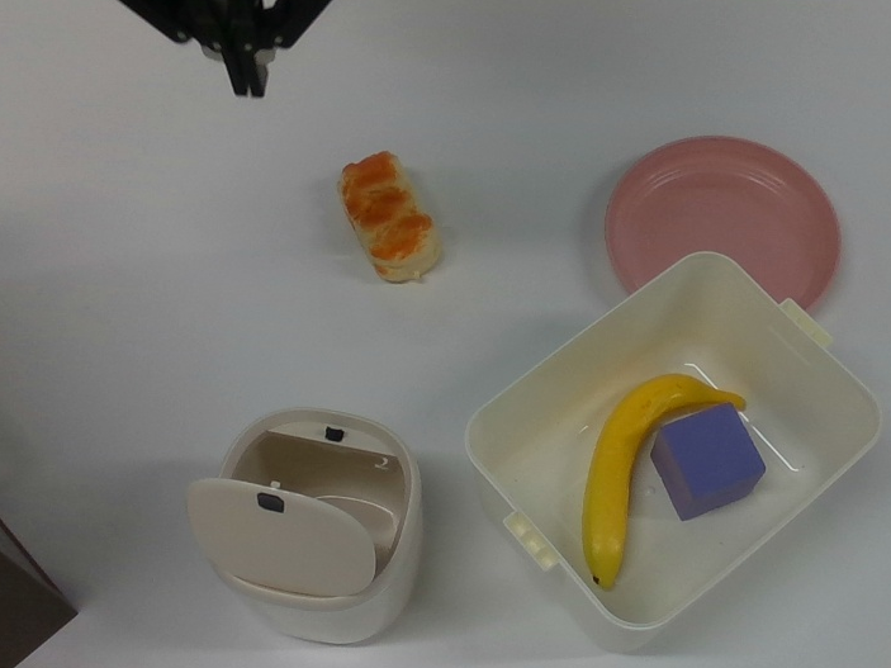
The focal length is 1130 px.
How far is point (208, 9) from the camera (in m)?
0.597
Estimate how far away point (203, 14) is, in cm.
60.0
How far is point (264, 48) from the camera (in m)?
0.634
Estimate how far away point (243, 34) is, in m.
0.617
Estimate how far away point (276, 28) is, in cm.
61.2
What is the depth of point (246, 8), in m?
0.593
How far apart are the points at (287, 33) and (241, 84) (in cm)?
5.8
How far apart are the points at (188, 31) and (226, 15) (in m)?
0.025
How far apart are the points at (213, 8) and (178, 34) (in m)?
0.028
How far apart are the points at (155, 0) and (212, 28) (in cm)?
3.2
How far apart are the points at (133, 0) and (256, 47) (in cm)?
6.7
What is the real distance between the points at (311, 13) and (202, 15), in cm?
5.8
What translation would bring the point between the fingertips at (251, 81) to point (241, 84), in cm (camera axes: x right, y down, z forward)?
-0.3, 0.5, -1.2
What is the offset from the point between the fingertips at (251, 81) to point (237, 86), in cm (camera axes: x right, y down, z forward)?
-0.5, 0.6, -1.1
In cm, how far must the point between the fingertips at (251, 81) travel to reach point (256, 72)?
2.5
